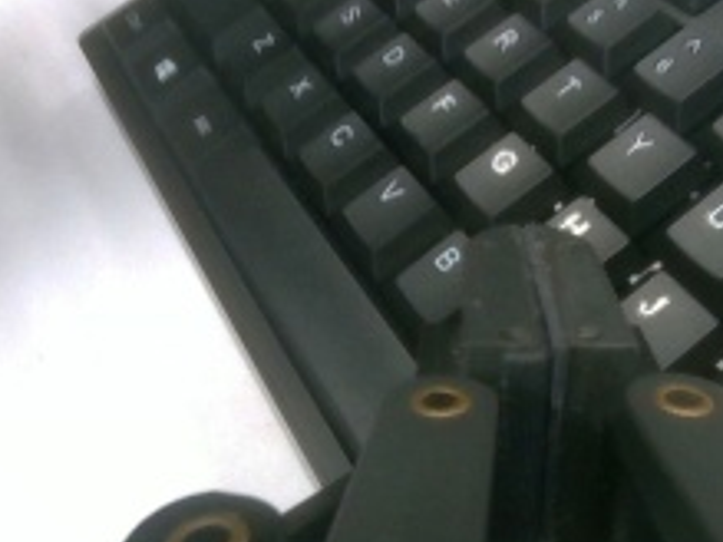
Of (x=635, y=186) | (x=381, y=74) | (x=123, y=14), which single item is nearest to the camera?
(x=635, y=186)

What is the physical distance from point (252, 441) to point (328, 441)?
0.102 feet

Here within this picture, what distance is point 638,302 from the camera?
0.339 ft

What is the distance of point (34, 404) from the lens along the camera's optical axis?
0.531 feet

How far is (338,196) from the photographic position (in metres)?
0.137

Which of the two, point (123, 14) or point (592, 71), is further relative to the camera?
point (123, 14)

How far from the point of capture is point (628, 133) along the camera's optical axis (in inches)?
4.58

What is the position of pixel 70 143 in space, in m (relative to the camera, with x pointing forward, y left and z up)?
(0.200, 0.076, 0.034)

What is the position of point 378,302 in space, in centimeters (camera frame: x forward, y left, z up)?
(12.5, -0.3, -0.5)

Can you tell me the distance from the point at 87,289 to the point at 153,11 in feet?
0.232

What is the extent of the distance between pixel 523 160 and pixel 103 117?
0.414 feet

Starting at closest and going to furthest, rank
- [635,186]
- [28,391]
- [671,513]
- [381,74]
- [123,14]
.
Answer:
1. [671,513]
2. [635,186]
3. [381,74]
4. [28,391]
5. [123,14]

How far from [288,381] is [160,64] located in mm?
90

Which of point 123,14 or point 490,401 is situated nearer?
point 490,401

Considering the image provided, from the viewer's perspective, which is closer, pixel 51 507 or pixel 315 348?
pixel 315 348

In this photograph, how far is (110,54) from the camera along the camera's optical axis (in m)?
0.186

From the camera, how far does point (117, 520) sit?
14.2cm

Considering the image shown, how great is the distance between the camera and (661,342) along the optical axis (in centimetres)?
9.9

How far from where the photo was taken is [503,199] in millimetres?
120

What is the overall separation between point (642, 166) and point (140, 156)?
0.111 m

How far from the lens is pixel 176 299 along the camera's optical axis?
0.532 ft

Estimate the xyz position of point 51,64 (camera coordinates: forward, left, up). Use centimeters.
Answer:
(22.1, 9.0, 6.1)
